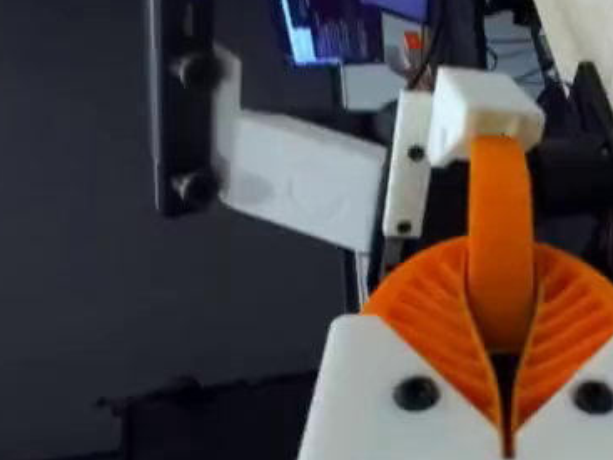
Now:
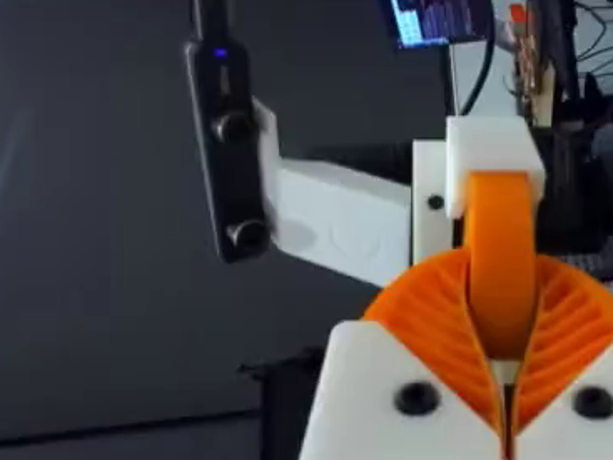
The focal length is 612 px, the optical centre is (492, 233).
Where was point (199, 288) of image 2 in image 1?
[51, 310]
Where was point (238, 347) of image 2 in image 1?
[96, 375]
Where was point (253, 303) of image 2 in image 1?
[116, 327]
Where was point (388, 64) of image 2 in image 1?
[280, 79]
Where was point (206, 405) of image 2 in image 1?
[53, 443]
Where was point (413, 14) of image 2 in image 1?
[307, 31]
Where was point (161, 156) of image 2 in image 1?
[9, 162]
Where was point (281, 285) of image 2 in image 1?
[151, 306]
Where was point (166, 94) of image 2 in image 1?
[19, 94]
